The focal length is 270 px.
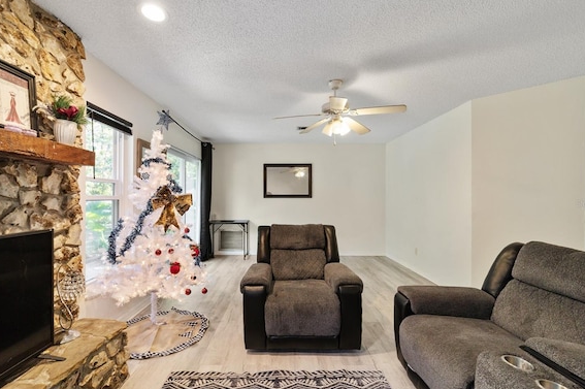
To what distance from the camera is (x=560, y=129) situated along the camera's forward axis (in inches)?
124

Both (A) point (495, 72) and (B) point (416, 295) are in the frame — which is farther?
(A) point (495, 72)

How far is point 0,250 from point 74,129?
84 centimetres

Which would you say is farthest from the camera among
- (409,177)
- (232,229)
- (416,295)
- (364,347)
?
(232,229)

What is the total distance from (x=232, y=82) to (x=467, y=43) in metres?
2.05

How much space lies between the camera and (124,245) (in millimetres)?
2418

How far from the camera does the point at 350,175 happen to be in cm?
611

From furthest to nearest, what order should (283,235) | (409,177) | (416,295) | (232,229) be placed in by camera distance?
(232,229) → (409,177) → (283,235) → (416,295)

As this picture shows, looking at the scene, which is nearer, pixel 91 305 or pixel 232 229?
pixel 91 305

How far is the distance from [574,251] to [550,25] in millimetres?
1528

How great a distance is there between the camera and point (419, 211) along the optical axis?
4663 mm

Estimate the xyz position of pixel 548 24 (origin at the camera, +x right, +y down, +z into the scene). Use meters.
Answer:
(1.74, -1.16, 1.97)

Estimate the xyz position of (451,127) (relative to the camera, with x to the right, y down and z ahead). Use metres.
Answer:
(2.13, -0.90, 3.81)

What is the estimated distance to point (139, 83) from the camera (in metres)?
2.84

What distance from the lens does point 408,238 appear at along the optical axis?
507 centimetres

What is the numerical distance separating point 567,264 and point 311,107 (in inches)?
113

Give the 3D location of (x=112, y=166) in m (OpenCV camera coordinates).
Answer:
(-1.86, -0.29, 2.77)

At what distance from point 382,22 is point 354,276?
6.21 feet

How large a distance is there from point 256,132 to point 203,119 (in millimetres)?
1110

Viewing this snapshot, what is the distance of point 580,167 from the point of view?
10.1 feet

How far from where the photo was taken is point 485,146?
3364mm

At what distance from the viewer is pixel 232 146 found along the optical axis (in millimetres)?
6027

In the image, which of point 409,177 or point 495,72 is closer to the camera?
point 495,72
